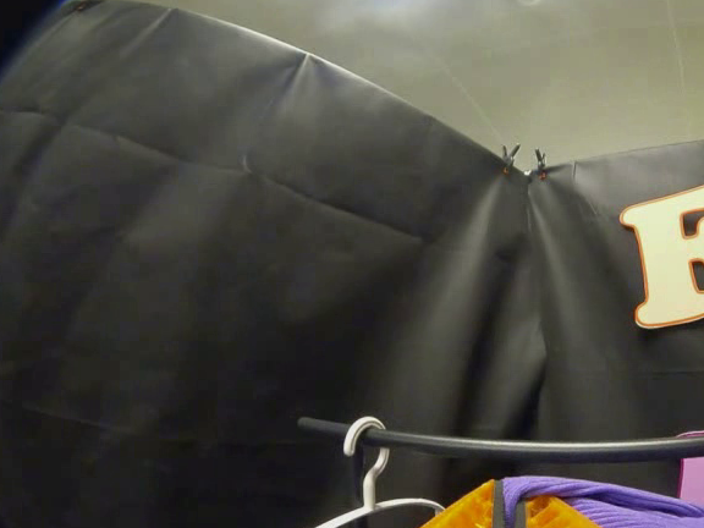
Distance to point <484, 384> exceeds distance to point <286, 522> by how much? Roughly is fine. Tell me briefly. It's 21cm farther away.
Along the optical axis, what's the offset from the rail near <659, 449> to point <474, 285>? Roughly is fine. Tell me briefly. Estimated 55cm.
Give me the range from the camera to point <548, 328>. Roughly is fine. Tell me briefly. About 70cm from the camera.
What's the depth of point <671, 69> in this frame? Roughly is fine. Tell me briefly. About 101cm from the camera.
